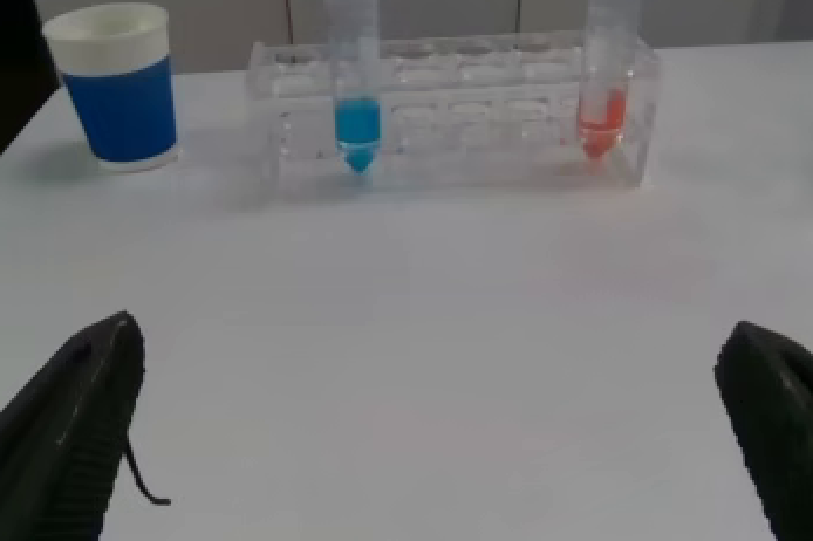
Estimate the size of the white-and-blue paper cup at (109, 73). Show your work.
Actual span ≈ 10.7 cm
Edges: (103, 5), (118, 170)
Span in pixels = √((118 - 103)² + (170 - 5)²) = 166 px
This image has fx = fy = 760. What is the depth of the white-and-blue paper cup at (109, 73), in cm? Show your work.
Depth = focal length × actual span / span in pixels = 760 × 10.7 / 166 = 49.0 cm
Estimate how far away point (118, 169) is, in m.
0.514
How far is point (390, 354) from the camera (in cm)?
35.4
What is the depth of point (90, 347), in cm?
10.6
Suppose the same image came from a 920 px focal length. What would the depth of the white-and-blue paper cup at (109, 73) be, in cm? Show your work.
Depth = focal length × actual span / span in pixels = 920 × 10.7 / 166 = 59.3 cm
